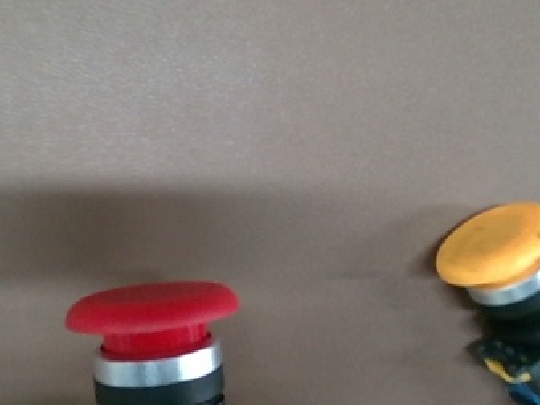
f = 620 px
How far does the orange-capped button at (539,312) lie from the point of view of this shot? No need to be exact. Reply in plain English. In camera coordinates, the orange-capped button at (539,312) has a depth of 8 inches.
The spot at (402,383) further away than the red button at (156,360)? Yes.
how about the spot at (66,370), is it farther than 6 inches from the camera Yes.
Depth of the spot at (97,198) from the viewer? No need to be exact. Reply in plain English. The camera is separated from the spot at (97,198) by 8 inches.
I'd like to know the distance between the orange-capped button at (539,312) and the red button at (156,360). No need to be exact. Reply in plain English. Going straight from the orange-capped button at (539,312) to the red button at (156,360) covers 5 inches.
